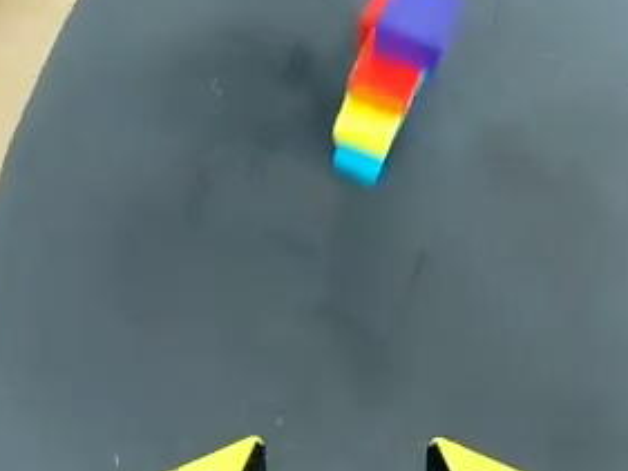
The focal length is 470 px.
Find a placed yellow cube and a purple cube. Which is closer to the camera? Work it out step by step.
Placed yellow cube: pixel (363, 128), depth ≈ 23.2 cm
Purple cube: pixel (423, 10), depth ≈ 18.6 cm
Comparison: 18.6 < 23.2
Closer to the camera: purple cube
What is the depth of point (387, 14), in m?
0.185
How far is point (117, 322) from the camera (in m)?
0.322
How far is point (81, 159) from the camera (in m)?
0.319
